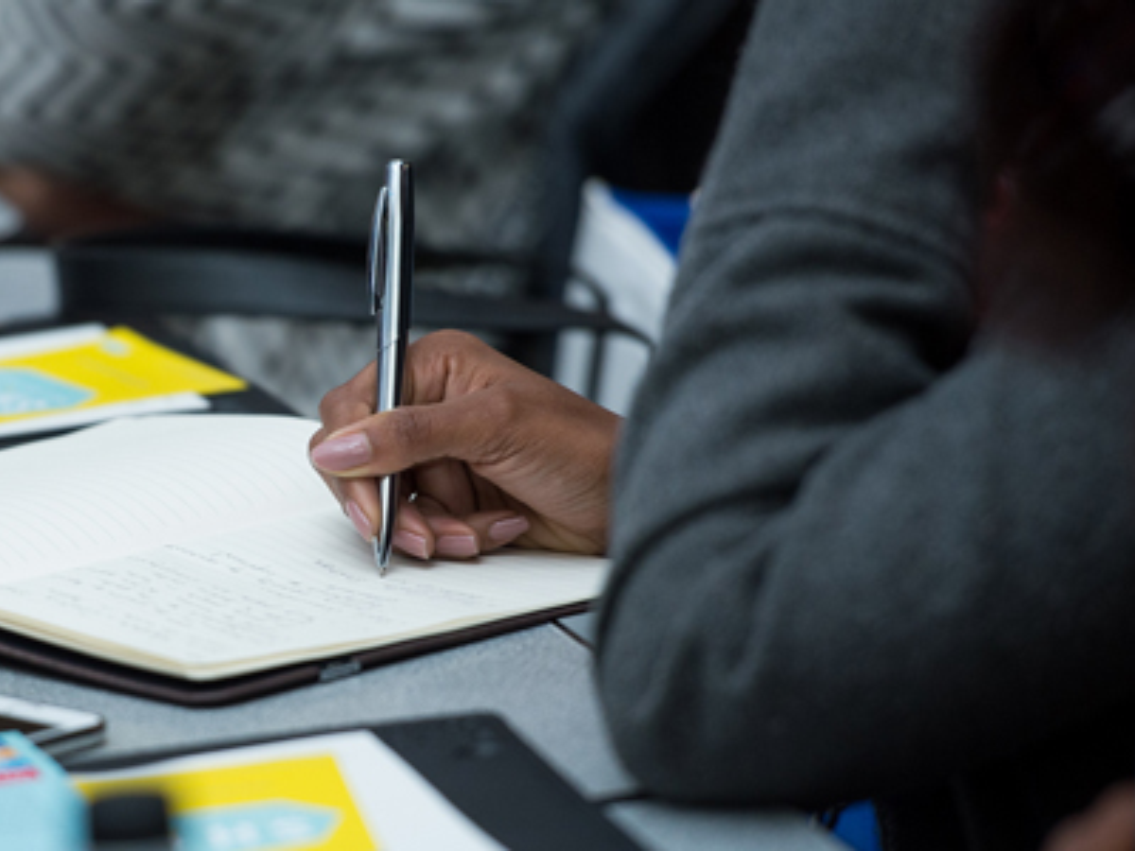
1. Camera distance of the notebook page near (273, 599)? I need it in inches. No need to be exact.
27 inches
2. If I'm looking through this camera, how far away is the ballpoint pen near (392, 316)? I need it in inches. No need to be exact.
28 inches
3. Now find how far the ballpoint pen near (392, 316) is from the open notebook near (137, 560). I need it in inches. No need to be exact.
4 inches
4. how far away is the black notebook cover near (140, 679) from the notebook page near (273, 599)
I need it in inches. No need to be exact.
2 inches
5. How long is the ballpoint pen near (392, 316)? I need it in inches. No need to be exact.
5 inches
